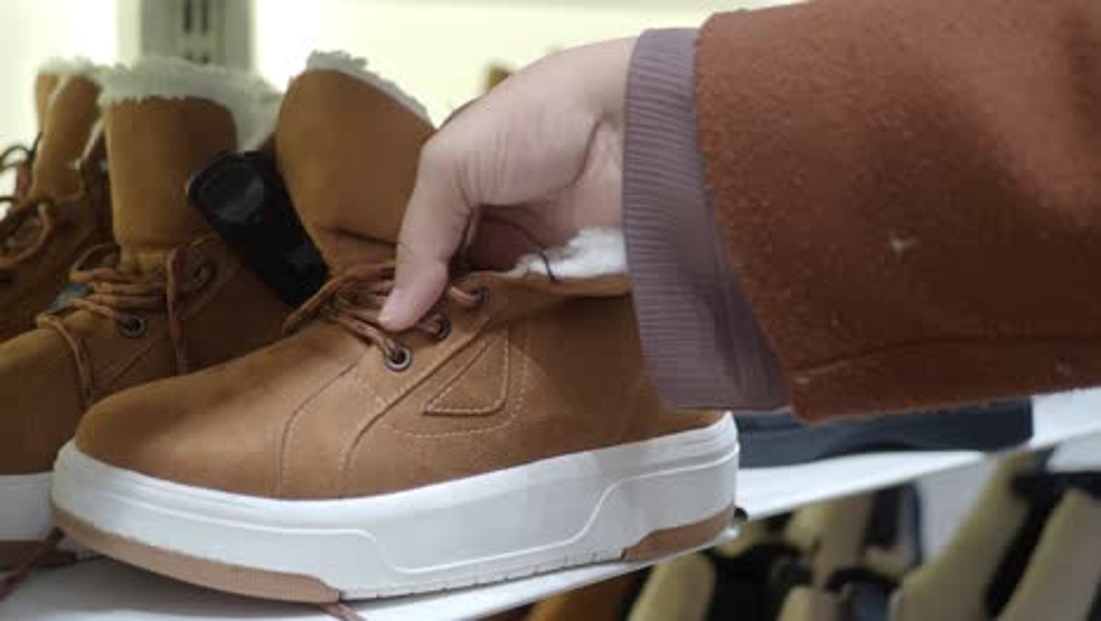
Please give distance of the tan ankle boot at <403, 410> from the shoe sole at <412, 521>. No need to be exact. 45 mm.
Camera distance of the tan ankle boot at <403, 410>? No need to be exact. 784 mm.
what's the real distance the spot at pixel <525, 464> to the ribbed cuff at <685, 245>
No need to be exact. 138 mm.
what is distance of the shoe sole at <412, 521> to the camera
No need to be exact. 772 mm.
